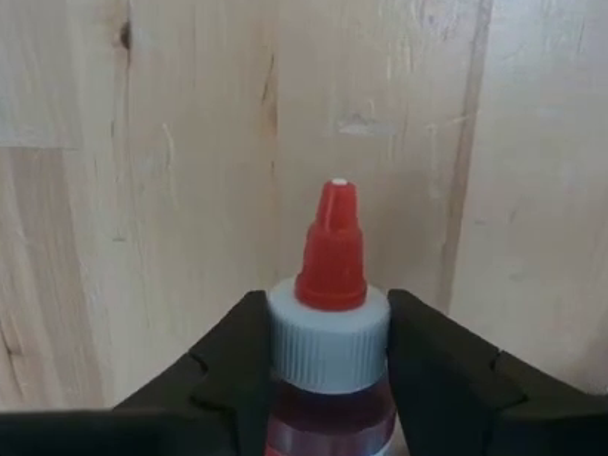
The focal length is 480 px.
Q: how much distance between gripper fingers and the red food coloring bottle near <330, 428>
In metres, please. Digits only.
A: 0.026
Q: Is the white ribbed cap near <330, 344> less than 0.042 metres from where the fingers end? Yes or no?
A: yes
